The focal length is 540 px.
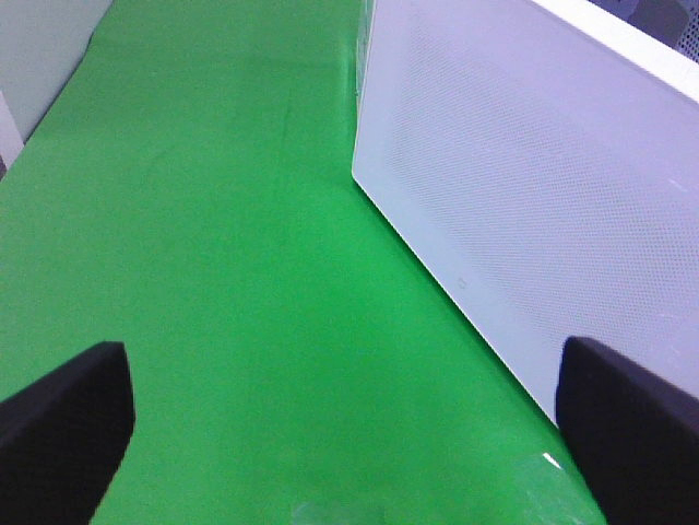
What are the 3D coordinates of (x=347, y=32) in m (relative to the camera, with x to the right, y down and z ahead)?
(0.001, -0.295, 0.776)

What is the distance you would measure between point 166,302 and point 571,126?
0.32 m

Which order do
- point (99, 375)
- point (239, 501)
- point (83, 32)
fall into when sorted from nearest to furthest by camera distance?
point (99, 375) → point (239, 501) → point (83, 32)

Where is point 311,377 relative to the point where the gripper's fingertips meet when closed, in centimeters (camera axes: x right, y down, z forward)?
(-2.6, 7.1, 27.9)

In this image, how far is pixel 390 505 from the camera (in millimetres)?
342

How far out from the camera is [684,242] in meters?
0.26

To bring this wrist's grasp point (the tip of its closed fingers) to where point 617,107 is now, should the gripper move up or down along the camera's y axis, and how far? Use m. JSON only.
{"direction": "up", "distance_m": 0.096}

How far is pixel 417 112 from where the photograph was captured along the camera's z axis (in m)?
0.42

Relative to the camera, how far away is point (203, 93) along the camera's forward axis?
0.65 meters

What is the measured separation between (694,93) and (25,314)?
45.5cm

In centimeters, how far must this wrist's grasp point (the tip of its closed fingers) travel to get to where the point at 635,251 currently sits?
22.4

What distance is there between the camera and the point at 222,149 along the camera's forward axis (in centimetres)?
57.6

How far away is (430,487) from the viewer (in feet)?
1.16

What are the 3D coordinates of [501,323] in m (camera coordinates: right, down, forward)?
(0.114, 0.063, 0.401)

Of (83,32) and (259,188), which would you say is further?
(83,32)

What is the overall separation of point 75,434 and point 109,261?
1.298ft

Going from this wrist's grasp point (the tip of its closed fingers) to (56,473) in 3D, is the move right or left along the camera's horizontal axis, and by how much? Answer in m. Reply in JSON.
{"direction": "left", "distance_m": 0.049}

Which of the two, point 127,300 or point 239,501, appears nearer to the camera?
point 239,501

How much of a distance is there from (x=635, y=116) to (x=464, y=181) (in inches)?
5.48

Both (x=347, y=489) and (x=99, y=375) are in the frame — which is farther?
(x=347, y=489)

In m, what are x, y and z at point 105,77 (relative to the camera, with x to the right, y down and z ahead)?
(-0.291, -0.194, 0.654)

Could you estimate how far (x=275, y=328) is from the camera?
42.7cm

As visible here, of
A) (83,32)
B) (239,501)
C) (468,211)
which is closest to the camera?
(239,501)

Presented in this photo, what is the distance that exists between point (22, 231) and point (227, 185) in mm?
182

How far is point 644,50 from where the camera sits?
261 mm

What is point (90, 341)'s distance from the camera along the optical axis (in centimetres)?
40.7

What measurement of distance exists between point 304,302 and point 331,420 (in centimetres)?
10.4
